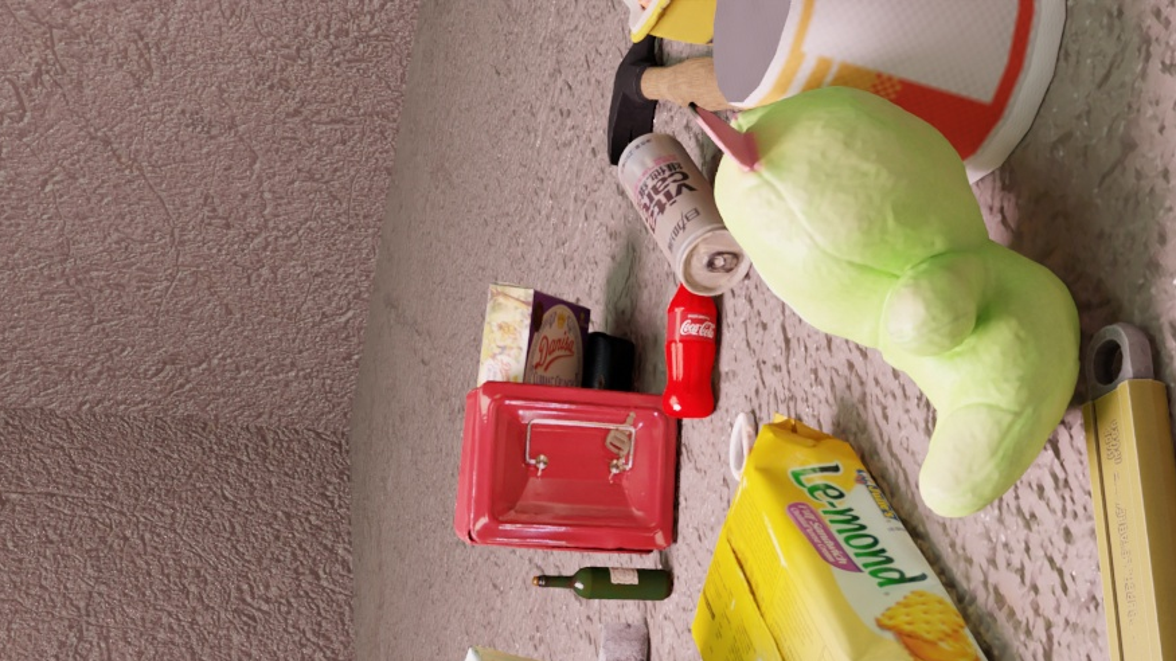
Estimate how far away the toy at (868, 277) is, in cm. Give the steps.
Edges: (708, 116), (991, 502)
Physical size ≈ 19.7 cm
Size in the image = √((991 − 708)² + (502 − 116)²) = 479 px
Focal length ≈ 1230 px
Distance = focal length × physical size / size in the image = 1230 × 19.7 / 479 = 50.6 cm
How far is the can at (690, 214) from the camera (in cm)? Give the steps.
Edges: (637, 137), (728, 291)
Physical size ≈ 12.5 cm
Size in the image = √((728 − 637)² + (291 − 137)²) = 179 px
Distance = focal length × physical size / size in the image = 1230 × 12.5 / 179 = 85.9 cm
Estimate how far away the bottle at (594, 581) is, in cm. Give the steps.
Edges: (532, 582), (674, 585)
Physical size ≈ 10.7 cm
Size in the image = √((674 − 532)² + (585 − 582)²) = 142 px
Distance = focal length × physical size / size in the image = 1230 × 10.7 / 142 = 92.7 cm
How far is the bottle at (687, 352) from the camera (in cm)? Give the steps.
Edges: (684, 286), (680, 419)
Physical size ≈ 9.5 cm
Size in the image = √((684 − 680)² + (419 − 286)²) = 133 px
Distance = focal length × physical size / size in the image = 1230 × 9.5 / 133 = 87.9 cm
